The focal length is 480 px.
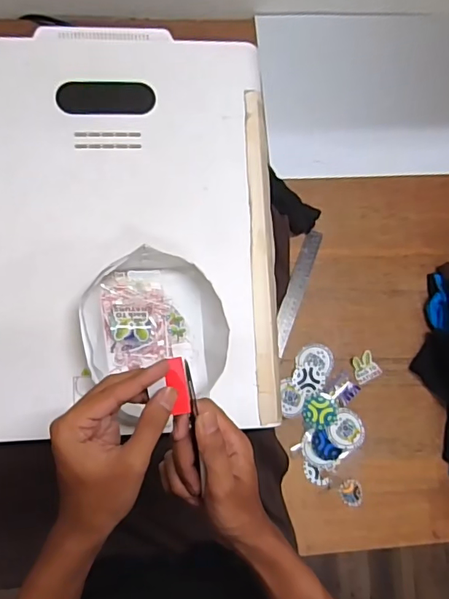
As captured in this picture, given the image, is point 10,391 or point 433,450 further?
point 433,450

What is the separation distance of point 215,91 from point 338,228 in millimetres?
306

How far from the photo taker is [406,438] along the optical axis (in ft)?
2.548

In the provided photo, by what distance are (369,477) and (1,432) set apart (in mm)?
558

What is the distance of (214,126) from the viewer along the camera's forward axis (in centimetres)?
65.8

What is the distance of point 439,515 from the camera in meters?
0.750

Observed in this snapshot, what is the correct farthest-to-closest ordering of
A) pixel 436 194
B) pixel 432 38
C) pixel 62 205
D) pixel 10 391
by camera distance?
pixel 432 38, pixel 436 194, pixel 62 205, pixel 10 391

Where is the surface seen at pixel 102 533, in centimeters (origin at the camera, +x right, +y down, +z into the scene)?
(-9.1, 17.5, 32.6)

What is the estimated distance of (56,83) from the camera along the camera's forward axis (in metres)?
0.639

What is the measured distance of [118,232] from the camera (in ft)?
1.992

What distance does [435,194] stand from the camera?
886 millimetres

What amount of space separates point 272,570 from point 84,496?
7.01 inches

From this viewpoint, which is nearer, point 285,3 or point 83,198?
point 83,198

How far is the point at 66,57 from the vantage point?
2.130 ft

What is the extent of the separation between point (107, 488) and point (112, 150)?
1.468ft

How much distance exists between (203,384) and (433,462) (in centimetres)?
44.5

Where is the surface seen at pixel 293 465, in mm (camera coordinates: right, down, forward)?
(109, 266, 734)

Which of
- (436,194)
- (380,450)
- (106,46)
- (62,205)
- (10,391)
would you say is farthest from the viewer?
(436,194)

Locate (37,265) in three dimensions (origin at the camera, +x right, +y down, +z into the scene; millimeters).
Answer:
(-231, -40, 581)

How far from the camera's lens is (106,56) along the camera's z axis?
26.15 inches

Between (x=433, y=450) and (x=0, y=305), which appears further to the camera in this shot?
(x=433, y=450)

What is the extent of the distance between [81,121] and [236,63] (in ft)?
0.706

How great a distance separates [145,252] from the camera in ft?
1.815
